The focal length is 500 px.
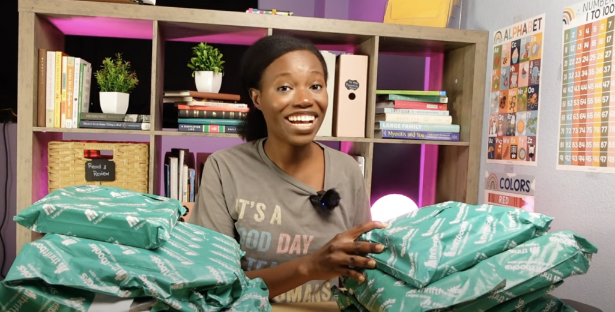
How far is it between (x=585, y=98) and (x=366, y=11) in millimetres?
1841

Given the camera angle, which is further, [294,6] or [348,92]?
[294,6]

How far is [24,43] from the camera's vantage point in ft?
6.25

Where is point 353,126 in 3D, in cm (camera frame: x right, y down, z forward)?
(20, -13, 215)

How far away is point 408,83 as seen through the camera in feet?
8.92

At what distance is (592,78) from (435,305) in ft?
3.72

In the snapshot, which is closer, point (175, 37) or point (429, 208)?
point (429, 208)

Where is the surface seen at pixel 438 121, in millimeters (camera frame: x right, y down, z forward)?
(581, -153, 2217)

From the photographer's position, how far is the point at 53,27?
210cm

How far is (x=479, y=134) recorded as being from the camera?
7.11ft

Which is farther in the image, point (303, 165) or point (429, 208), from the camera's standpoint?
point (303, 165)

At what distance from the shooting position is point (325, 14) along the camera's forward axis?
333cm

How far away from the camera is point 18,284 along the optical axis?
23.1 inches

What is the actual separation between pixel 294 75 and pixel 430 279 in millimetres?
696

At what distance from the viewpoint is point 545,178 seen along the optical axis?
5.55 ft

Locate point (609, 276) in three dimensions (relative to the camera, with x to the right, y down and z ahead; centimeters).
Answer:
(84, 34, 139)

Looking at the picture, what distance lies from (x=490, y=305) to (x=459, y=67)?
1.80 m

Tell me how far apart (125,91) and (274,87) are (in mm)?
1112

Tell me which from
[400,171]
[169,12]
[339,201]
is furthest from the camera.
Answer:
[400,171]

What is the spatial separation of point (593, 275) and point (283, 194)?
0.95 meters

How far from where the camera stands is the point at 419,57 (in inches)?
105

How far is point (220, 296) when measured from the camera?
2.28 feet

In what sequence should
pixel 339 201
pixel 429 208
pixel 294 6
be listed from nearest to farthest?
pixel 429 208 → pixel 339 201 → pixel 294 6
